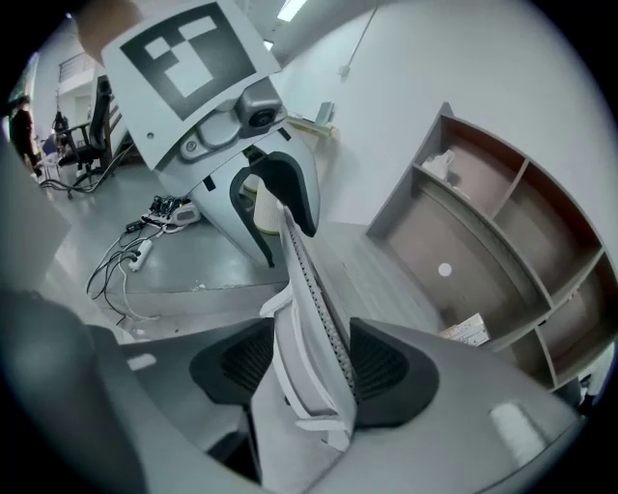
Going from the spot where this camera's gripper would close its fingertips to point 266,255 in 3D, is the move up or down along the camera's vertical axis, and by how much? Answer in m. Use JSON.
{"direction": "up", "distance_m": 0.045}

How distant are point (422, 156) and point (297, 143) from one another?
0.540m

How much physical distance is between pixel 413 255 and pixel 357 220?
37.6 centimetres

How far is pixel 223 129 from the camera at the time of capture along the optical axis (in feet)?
0.264

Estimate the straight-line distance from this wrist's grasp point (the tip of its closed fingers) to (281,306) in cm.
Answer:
43.1

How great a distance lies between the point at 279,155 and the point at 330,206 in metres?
0.964

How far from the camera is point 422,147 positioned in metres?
0.367

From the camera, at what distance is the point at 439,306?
44.3 cm

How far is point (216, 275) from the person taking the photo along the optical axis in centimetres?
71.2

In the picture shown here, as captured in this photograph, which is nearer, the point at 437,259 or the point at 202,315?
the point at 437,259

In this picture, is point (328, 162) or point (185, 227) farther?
point (328, 162)

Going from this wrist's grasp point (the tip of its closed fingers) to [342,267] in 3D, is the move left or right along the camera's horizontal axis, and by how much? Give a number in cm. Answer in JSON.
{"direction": "right", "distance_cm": 10.6}

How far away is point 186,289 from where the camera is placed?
0.585 metres

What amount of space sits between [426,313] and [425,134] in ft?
2.368

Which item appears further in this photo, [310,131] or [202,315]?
[202,315]

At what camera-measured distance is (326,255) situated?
0.438 m

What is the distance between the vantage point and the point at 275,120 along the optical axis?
0.331 ft

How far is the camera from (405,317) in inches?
14.10

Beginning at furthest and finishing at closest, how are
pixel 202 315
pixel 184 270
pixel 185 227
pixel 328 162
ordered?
pixel 328 162
pixel 185 227
pixel 202 315
pixel 184 270

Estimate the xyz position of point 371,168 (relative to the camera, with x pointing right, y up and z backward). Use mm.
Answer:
(345, 428, -715)

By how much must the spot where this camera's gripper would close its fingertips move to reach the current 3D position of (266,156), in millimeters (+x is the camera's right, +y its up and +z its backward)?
(-30, 131, -7)

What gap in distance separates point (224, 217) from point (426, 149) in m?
0.631

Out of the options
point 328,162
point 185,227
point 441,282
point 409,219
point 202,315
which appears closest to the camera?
point 441,282

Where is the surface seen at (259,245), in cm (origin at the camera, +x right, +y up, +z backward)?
(-4.3, 0.0, -12.4)

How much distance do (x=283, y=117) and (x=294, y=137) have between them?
0.021 metres

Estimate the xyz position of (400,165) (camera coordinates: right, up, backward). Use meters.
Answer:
(0.431, 0.379, -0.571)

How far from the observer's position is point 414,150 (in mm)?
498
